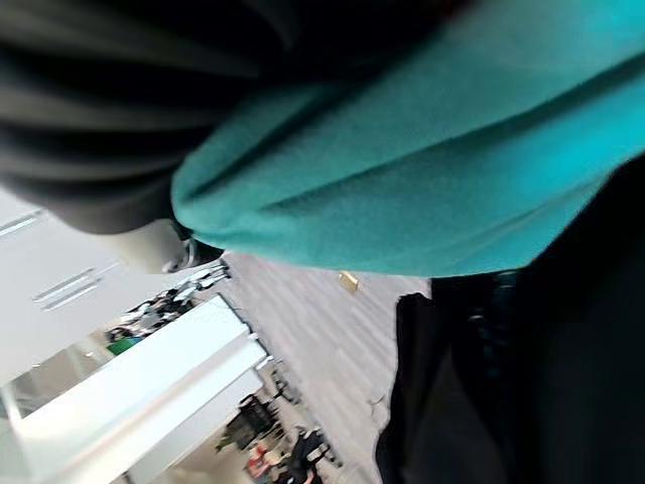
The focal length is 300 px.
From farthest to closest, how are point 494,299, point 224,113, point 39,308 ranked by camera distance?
point 39,308 → point 494,299 → point 224,113

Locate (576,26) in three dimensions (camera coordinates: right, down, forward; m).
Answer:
(0.058, -0.050, 0.065)

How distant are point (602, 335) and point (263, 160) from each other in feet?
0.66

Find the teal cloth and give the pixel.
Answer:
(423, 182)

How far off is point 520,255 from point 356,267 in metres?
0.06

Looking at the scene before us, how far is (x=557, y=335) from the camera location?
0.18 m

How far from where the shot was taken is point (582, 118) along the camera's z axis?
84 millimetres

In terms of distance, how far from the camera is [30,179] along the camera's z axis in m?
0.07

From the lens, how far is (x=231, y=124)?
0.07 metres

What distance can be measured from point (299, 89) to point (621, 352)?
20.3 cm

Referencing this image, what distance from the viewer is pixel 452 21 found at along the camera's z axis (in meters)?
0.06

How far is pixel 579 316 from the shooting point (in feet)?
0.56

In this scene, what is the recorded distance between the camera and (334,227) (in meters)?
0.09

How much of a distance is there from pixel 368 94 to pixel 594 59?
60mm

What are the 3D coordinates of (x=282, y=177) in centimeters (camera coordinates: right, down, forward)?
(-0.8, -1.9, 7.7)

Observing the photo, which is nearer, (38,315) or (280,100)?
(280,100)

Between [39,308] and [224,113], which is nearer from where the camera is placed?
[224,113]

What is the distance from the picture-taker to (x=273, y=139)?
2.89 inches
